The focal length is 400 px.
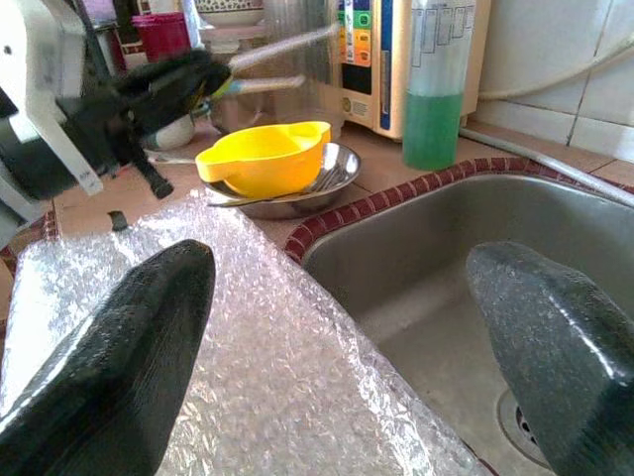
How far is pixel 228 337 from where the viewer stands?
0.225 m

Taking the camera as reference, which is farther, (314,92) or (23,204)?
(314,92)

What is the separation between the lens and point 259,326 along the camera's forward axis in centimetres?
23.0

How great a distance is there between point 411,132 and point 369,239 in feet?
0.430

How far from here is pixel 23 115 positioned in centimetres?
18.6

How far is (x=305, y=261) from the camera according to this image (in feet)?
1.116

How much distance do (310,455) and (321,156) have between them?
268mm

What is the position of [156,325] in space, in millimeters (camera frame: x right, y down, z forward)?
(-26, 15, 64)

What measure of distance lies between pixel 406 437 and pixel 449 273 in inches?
13.53

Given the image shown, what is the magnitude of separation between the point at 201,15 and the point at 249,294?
1.376 ft

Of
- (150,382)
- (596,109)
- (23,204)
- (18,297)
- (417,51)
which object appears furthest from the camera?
(596,109)

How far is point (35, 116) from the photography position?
0.620ft

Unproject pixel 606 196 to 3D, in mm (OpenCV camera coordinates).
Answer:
(278, -35, 378)

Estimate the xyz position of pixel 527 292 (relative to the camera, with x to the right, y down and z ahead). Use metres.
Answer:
(0.040, 0.011, 0.075)

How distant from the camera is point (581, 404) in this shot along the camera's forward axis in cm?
6.2

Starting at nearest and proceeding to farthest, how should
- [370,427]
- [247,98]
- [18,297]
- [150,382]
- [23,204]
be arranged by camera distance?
1. [150,382]
2. [370,427]
3. [23,204]
4. [18,297]
5. [247,98]

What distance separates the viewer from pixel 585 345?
61mm

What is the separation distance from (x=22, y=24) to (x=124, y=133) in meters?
0.063

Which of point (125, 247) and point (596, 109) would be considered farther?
point (596, 109)

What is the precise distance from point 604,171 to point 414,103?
210 mm

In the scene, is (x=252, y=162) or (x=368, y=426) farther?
(x=252, y=162)

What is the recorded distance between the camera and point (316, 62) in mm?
505

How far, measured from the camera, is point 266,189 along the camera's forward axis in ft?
1.157
